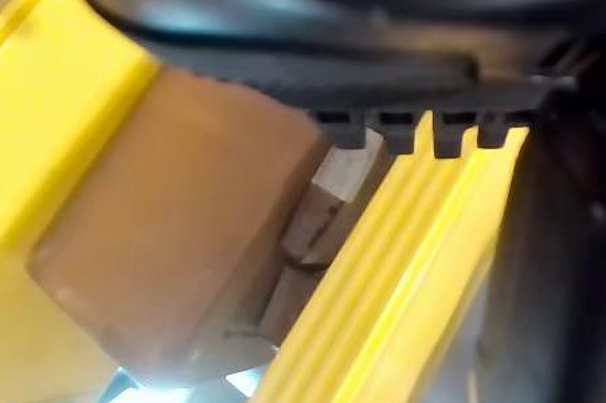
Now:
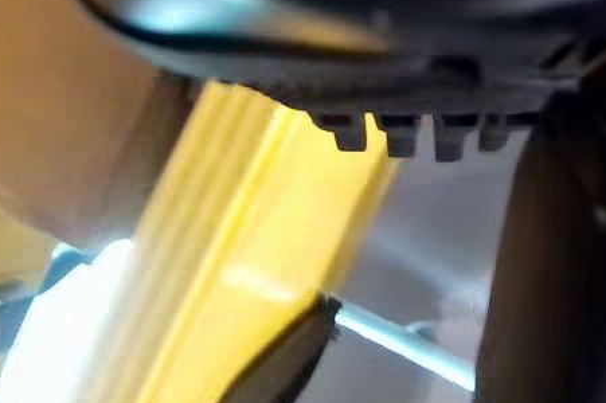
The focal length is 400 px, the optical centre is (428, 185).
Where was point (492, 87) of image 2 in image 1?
on the gripper
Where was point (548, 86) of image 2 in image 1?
on the gripper
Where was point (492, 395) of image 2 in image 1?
on the gripper
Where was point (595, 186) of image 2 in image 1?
on the gripper
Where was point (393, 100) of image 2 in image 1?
on the gripper
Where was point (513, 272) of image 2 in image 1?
on the gripper
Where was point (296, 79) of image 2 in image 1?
on the gripper
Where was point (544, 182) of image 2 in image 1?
on the gripper
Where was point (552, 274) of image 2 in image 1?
on the gripper
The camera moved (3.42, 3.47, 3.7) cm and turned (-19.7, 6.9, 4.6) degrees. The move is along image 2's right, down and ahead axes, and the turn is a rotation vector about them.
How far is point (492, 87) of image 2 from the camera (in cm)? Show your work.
Same point in image 1: it moves with the camera, so can't triangulate
Depth by eye ≈ 6.4 cm
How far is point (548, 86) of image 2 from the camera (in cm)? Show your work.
Same point in image 1: it moves with the camera, so can't triangulate
Depth by eye ≈ 6.2 cm
